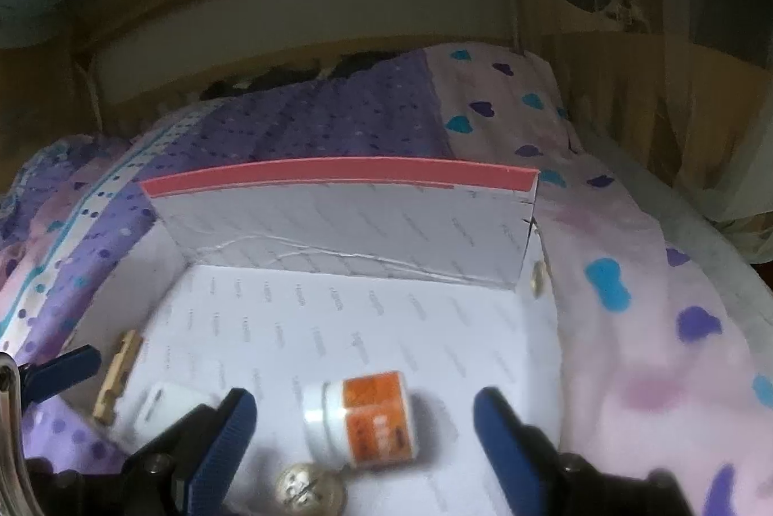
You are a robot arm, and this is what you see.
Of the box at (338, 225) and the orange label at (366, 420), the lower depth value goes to the orange label.
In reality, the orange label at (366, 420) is 2 centimetres wide.
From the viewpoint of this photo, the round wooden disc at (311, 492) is 14 centimetres away.
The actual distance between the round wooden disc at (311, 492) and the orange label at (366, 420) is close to 5 centimetres.
